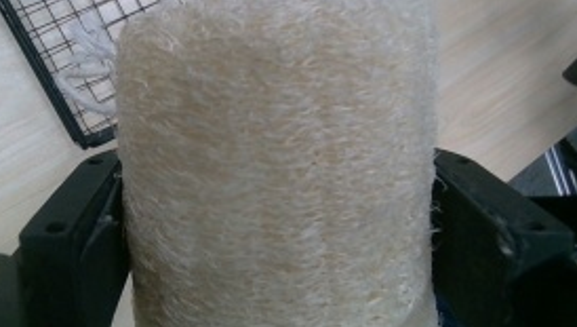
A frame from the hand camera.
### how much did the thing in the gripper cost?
Can't tell from the photo.

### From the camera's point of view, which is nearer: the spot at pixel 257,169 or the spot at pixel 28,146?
The spot at pixel 257,169 sits closer.

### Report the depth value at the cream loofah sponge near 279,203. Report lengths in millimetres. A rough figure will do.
The camera is 68 mm from the cream loofah sponge near 279,203.

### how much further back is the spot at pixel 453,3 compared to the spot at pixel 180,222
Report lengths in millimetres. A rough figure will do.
324 mm.

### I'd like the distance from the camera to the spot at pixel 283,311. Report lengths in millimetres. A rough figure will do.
70 mm or so.

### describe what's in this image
A cream, fibrous loofah-like object fills the middle of the view between two black gripper fingers, above a light wood-look surface with a black wire grid holding some pale stringy material at the upper left.

